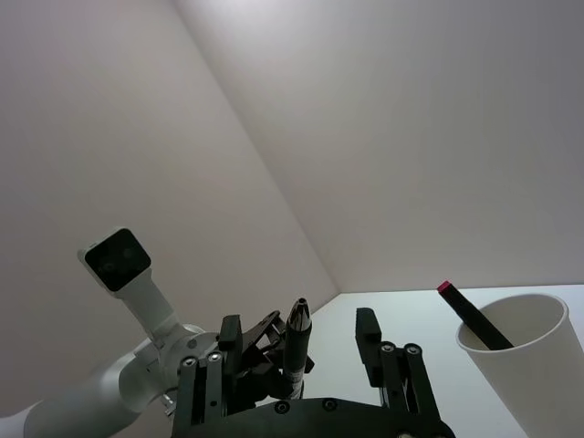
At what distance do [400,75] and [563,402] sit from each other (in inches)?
18.59

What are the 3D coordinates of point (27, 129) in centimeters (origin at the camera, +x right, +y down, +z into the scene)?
(-56.5, -19.5, 76.8)

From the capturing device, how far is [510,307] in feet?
1.09

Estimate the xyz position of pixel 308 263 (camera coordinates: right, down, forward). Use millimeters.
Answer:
(56, 129, 1066)

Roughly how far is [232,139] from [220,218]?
0.23 meters

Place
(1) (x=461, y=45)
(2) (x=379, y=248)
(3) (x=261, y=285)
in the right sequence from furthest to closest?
(3) (x=261, y=285) > (2) (x=379, y=248) > (1) (x=461, y=45)

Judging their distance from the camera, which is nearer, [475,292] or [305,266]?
[475,292]

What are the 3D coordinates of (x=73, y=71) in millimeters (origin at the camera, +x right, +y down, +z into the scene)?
(-506, -346, 832)

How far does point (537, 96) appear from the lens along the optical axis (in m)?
0.42

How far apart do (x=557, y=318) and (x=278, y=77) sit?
2.288 feet

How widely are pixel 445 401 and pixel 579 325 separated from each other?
0.602 feet

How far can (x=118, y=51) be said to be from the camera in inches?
34.97

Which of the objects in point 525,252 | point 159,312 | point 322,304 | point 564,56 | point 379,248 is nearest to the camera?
point 159,312

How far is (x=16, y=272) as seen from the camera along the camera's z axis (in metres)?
0.72

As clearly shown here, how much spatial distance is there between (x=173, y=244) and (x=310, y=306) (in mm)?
428

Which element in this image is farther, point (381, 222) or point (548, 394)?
point (381, 222)

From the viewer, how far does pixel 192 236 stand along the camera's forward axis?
0.92 metres

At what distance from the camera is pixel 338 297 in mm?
1056

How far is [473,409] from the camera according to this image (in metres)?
0.40

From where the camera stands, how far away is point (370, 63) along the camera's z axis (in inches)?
23.55

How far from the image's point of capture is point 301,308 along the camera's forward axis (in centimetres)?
14.7

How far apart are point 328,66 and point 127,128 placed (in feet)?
1.69

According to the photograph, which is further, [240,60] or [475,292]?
[240,60]
